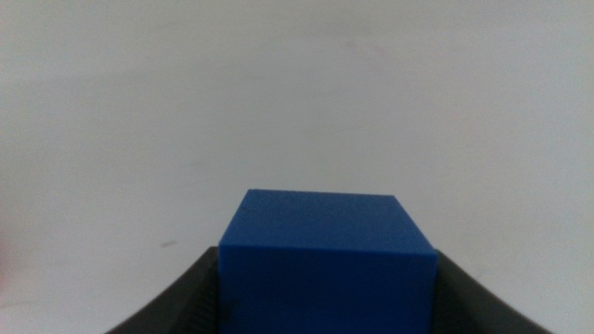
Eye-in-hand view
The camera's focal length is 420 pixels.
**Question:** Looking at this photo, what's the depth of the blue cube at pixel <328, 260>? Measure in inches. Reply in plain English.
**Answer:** Roughly 4.0 inches from the viewpoint.

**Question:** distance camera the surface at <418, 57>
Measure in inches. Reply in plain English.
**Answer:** 11.2 inches, roughly.

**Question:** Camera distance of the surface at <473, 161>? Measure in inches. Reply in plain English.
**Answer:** It's about 11.4 inches away.

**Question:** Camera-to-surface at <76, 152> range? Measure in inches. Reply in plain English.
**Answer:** It's 11.2 inches away.

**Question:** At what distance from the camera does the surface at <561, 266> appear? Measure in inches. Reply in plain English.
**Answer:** 11.6 inches, roughly.

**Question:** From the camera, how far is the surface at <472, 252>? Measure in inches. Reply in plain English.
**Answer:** Close to 11.6 inches.

